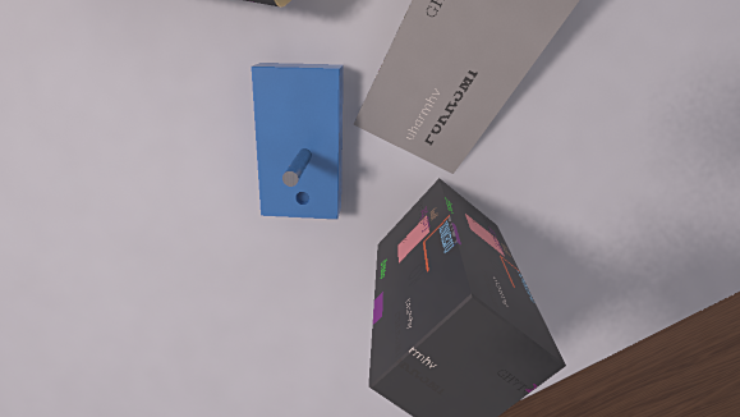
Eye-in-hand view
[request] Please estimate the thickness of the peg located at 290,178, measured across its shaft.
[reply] 7 millimetres
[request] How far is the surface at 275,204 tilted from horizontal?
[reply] 0°
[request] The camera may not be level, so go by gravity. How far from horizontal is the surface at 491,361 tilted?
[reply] 0°
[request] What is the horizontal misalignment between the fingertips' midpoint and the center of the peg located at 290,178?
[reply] 38 millimetres
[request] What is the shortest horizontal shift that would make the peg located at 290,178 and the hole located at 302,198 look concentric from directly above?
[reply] 24 millimetres
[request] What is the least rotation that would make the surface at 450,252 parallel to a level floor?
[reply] 90°
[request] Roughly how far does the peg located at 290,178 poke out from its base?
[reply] 40 millimetres
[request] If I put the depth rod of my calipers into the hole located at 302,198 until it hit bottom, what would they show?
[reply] 6 millimetres
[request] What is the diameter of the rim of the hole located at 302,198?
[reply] 8 millimetres
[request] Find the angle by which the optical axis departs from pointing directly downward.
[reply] 21°
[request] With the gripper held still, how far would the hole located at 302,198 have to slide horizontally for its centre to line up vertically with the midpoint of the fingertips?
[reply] 43 millimetres
